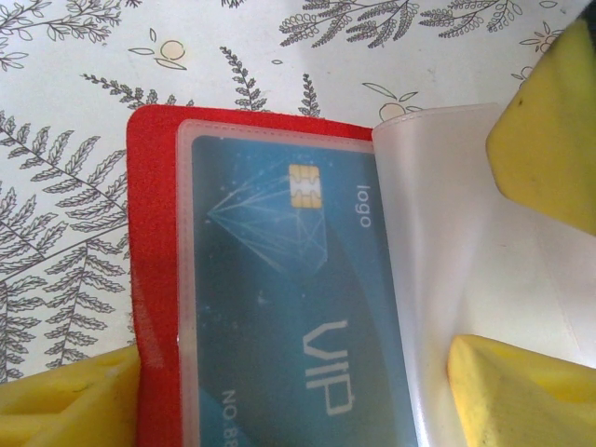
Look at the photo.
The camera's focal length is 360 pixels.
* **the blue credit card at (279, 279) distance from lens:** 8.7 cm
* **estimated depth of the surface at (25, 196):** 10.3 cm
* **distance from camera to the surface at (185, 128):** 8.8 cm
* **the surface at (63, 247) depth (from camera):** 10.1 cm
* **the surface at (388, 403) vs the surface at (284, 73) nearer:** The surface at (388, 403)
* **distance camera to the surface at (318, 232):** 9.2 cm
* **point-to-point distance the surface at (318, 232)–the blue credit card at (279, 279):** 1.5 cm
